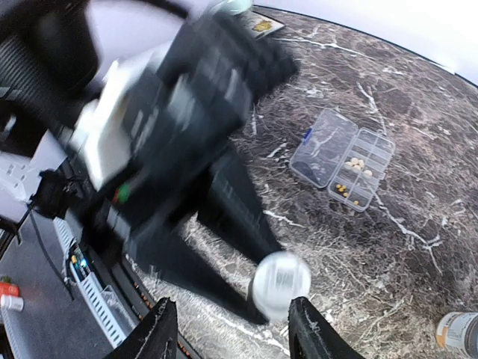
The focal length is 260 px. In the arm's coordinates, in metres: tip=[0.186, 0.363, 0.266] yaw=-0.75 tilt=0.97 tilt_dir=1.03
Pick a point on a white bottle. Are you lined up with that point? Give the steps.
White bottle: pixel (282, 278)
Where the gripper would land, going straight down: (245, 309)
Error right in the image ~ 0.020 m
Error up in the image ~ 0.013 m
Image right, in the arm's axes = (cos(yaw), sin(yaw)) = (cos(-0.75), sin(-0.75)) = (0.732, -0.682)
Image up, in the arm's axes = (-sin(yaw), cos(yaw)) = (0.682, 0.732)
Move = error right * image right + error up * image up = 0.020 * (0.732, -0.682) + 0.013 * (0.682, 0.732) = (0.024, -0.004) m
New position = tip + move = (0.186, 0.363) + (0.024, -0.004) = (0.210, 0.359) m
Distance to move = sqrt(0.024**2 + (-0.004)**2) = 0.024 m
Lined up (within 0.02 m)? 0.024 >= 0.02, so no
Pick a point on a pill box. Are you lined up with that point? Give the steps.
Pill box: pixel (334, 141)
Where the gripper would land, going straight down: (245, 309)
Error right in the image ~ 0.098 m
Error up in the image ~ 0.242 m
Image right, in the arm's axes = (cos(yaw), sin(yaw)) = (cos(-0.75), sin(-0.75)) = (0.732, -0.682)
Image up, in the arm's axes = (-sin(yaw), cos(yaw)) = (0.682, 0.732)
Move = error right * image right + error up * image up = 0.098 * (0.732, -0.682) + 0.242 * (0.682, 0.732) = (0.237, 0.110) m
New position = tip + move = (0.186, 0.363) + (0.237, 0.110) = (0.423, 0.473) m
Distance to move = sqrt(0.237**2 + 0.110**2) = 0.261 m
Lined up (within 0.02 m)? 0.261 >= 0.02, so no
